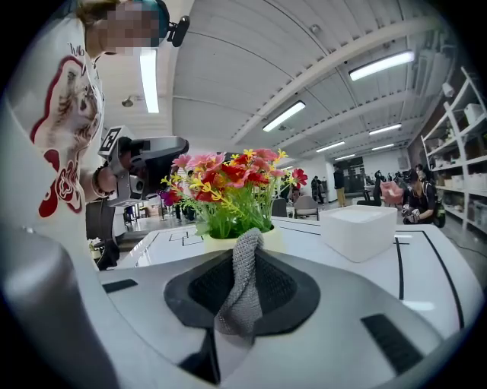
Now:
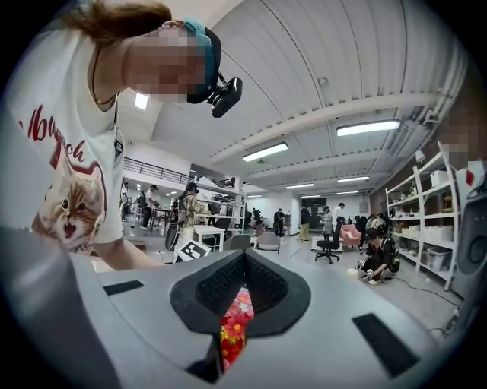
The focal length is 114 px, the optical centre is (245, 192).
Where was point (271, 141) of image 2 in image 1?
[286, 103]
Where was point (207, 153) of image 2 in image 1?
[228, 135]
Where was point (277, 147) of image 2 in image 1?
[294, 108]
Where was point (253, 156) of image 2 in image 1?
[273, 123]
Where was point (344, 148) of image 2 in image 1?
[365, 94]
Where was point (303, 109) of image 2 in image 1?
[308, 61]
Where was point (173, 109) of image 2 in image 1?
[183, 103]
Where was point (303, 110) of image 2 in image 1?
[308, 63]
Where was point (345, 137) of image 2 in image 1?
[362, 81]
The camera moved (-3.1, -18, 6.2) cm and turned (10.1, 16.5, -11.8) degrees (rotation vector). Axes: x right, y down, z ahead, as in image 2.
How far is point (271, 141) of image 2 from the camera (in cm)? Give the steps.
Match in image 1: (286, 103)
Lens distortion: too large to triangulate
Depth by eye: about 275.1 cm
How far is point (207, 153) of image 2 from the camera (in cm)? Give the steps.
Match in image 1: (228, 135)
Lens distortion: small
Corrected for the turn = (228, 135) rotated by (-10.1, -16.5, 11.8) degrees = (205, 150)
Shift in y = 150 - 153 = -3 px, too small to triangulate
Depth by eye: about 354.3 cm
